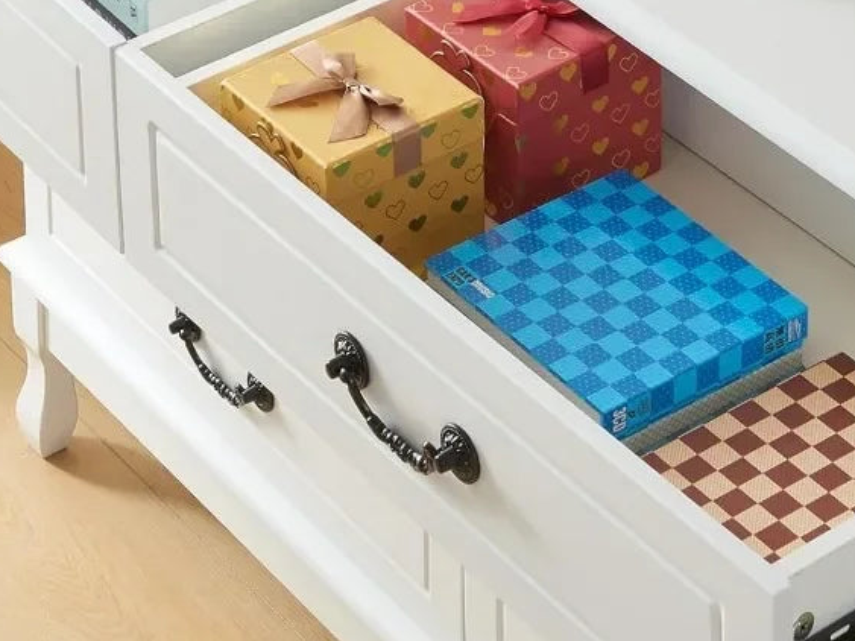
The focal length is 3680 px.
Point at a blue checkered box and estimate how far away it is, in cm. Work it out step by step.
Position in the image: (621, 301)
Endpoints: (430, 258), (801, 347)
Span in pixels = √((801 - 430)² + (347 - 258)²) = 382 px
Actual span ≈ 21.0 cm
Distance from the camera = focal length · actual span / span in pixels = 3680 · 21.0 / 382 = 202.3 cm
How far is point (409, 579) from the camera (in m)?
2.353
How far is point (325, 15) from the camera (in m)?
2.139
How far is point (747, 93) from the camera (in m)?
1.907
